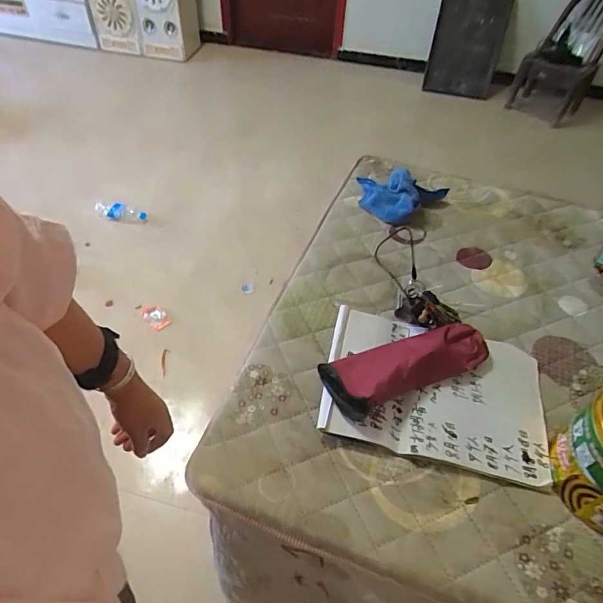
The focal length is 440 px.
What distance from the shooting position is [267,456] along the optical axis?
54.9cm

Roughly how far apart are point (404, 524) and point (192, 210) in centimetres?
192.0

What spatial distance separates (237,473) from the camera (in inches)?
21.09

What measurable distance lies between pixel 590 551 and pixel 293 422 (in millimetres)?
364

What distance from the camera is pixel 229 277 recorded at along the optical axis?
1850 mm

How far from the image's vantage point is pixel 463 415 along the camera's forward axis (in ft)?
1.897

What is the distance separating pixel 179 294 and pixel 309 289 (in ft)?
4.177

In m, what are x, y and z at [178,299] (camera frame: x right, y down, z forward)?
(-0.524, -0.010, 1.874)

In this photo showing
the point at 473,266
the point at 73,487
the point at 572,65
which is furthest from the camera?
the point at 572,65

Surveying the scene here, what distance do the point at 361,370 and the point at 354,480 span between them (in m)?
0.137

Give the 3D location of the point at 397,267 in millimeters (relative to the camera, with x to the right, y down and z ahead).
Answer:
(173, -62, 795)

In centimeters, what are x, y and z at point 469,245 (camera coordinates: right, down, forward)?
(31.0, -10.3, 81.0)

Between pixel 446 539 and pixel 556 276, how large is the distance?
0.499 m

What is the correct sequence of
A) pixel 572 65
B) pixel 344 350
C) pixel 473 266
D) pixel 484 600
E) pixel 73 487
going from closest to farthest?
1. pixel 73 487
2. pixel 484 600
3. pixel 344 350
4. pixel 473 266
5. pixel 572 65

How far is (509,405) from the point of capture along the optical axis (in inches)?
23.38

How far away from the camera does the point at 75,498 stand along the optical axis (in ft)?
0.769

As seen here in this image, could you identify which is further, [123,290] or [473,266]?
[123,290]

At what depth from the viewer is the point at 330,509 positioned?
0.512 metres

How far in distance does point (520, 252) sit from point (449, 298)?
20.1 cm

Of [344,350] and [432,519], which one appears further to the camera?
[344,350]

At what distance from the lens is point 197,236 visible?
2.000 meters

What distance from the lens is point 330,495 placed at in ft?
1.713

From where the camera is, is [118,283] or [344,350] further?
[118,283]
